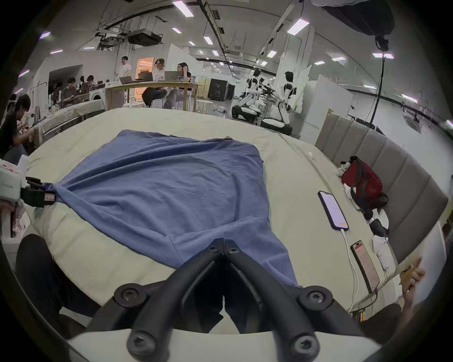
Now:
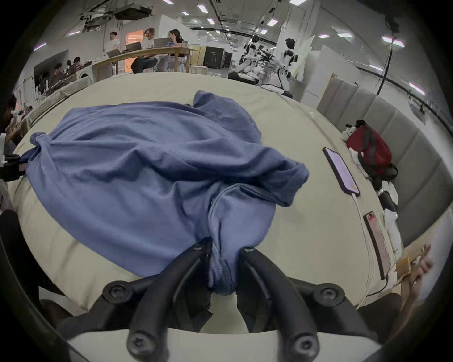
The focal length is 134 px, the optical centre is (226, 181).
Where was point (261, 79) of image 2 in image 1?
[262, 111]
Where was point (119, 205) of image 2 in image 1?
[183, 252]
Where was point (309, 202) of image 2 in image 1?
[303, 242]
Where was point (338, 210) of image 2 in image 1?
[327, 245]
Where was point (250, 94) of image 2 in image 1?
[257, 141]
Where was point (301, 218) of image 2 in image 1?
[297, 253]
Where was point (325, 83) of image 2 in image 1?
[323, 112]
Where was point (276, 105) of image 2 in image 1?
[279, 151]
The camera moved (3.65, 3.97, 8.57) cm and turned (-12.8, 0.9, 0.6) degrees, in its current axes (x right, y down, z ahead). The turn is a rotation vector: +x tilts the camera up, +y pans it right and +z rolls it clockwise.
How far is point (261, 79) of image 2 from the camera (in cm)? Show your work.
Same point in image 1: (262, 111)
Lens distortion: too large to triangulate
Depth by eye ≈ 308.3 cm
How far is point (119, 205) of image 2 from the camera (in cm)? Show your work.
Same point in image 1: (183, 252)
Lens distortion: too large to triangulate
Depth by eye ≈ 9.8 cm
